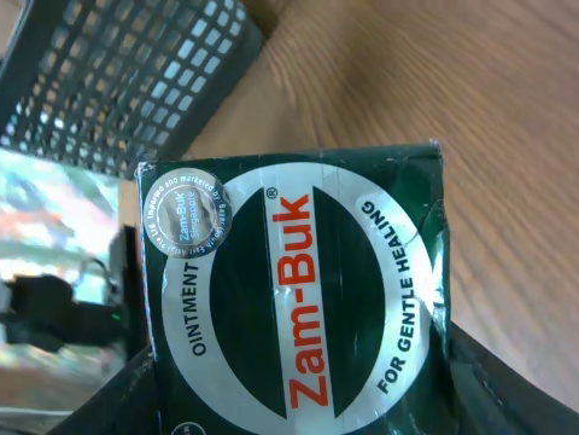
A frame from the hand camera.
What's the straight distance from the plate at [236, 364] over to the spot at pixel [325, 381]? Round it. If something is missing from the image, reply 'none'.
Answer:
none
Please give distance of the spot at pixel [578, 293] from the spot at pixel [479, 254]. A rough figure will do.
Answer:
61 millimeters
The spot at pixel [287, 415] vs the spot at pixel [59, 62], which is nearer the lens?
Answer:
The spot at pixel [287, 415]
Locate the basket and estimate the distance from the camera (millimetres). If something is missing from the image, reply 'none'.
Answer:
[115, 73], 524 millimeters
